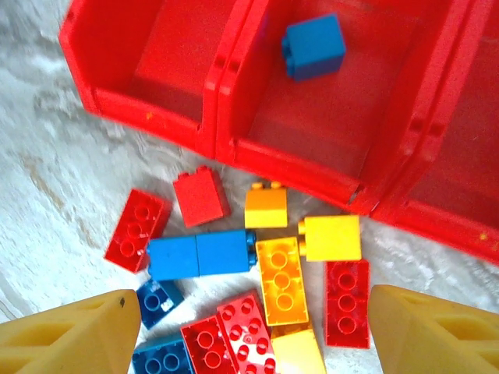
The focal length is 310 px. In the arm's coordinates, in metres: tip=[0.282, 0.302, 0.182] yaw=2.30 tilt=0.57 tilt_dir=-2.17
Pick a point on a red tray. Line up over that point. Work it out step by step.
Red tray: pixel (189, 72)
Spot straight below the gripper: (281, 253)
Offset right in the image: about -0.078 m
Offset up in the image: about 0.159 m
Image right, in the arm's axes = (cos(yaw), sin(yaw)) = (cos(2.30), sin(2.30)) = (-0.666, 0.746)
Image up, in the arm's axes = (-sin(yaw), cos(yaw)) = (-0.746, -0.666)
Move = offset right * image right + offset up * image up = -0.078 * (-0.666, 0.746) + 0.159 * (-0.746, -0.666) = (-0.067, -0.164) m
Target = tip + move = (0.282, 0.302) + (-0.067, -0.164) = (0.215, 0.138) m
Distance to move = sqrt((-0.067)^2 + (-0.164)^2) = 0.177 m
Lined up before moving (within 0.02 m)? 0.177 >= 0.02, so no
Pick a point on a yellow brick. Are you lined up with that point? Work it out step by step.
Yellow brick: pixel (331, 235)
Spot straight below the gripper: (281, 253)
Offset right in the image: about 0.037 m
Offset up in the image: about 0.013 m
Image right, in the arm's axes = (cos(yaw), sin(yaw)) = (cos(2.30), sin(2.30)) = (-0.666, 0.746)
Image up, in the arm's axes = (-sin(yaw), cos(yaw)) = (-0.746, -0.666)
Move = offset right * image right + offset up * image up = 0.037 * (-0.666, 0.746) + 0.013 * (-0.746, -0.666) = (-0.034, 0.019) m
Target = tip + move = (0.282, 0.302) + (-0.034, 0.019) = (0.248, 0.321) m
Distance to move = sqrt((-0.034)^2 + 0.019^2) = 0.039 m
Lined up (within 0.02 m)? 0.039 >= 0.02, so no
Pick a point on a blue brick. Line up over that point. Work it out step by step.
Blue brick: pixel (314, 48)
Spot straight below the gripper: (281, 253)
Offset right in the image: about 0.030 m
Offset up in the image: about 0.151 m
Image right, in the arm's axes = (cos(yaw), sin(yaw)) = (cos(2.30), sin(2.30)) = (-0.666, 0.746)
Image up, in the arm's axes = (-sin(yaw), cos(yaw)) = (-0.746, -0.666)
Move = offset right * image right + offset up * image up = 0.030 * (-0.666, 0.746) + 0.151 * (-0.746, -0.666) = (-0.133, -0.078) m
Target = tip + move = (0.282, 0.302) + (-0.133, -0.078) = (0.149, 0.224) m
Distance to move = sqrt((-0.133)^2 + (-0.078)^2) = 0.154 m
Lined up before moving (within 0.02 m)? 0.154 >= 0.02, so no
